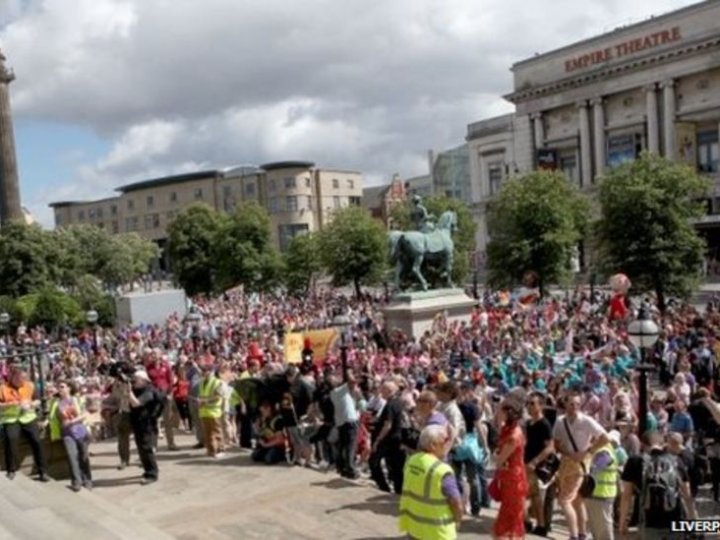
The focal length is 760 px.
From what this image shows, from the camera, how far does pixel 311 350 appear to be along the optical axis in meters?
18.2

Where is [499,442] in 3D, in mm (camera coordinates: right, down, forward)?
(1483, 1840, 8175)

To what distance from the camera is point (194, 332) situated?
99.8ft

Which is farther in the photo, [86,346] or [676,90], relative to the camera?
[676,90]

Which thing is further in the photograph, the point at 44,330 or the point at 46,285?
the point at 46,285

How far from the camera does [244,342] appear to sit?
26.0 m

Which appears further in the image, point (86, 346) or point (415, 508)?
point (86, 346)

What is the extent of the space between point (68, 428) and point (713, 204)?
53.0 metres

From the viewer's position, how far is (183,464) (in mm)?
12575

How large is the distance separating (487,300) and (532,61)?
125 ft

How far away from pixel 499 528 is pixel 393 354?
1281 cm

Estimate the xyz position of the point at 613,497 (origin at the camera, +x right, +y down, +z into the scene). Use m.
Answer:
(2.77, 2.49, 8.46)

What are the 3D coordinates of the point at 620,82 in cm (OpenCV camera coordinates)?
(2029, -1468, 6024)

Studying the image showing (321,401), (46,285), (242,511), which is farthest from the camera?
(46,285)

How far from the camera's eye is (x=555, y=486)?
9035 millimetres

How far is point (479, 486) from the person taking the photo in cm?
980

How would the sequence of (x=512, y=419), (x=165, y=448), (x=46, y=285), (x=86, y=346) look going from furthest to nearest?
(x=46, y=285) > (x=86, y=346) > (x=165, y=448) > (x=512, y=419)

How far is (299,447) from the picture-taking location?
39.4ft

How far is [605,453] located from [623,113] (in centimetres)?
5773

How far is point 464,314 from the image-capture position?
2705cm

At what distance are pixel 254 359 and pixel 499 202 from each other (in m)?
28.4

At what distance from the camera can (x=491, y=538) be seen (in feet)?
28.2

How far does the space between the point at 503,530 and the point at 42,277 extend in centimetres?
5320
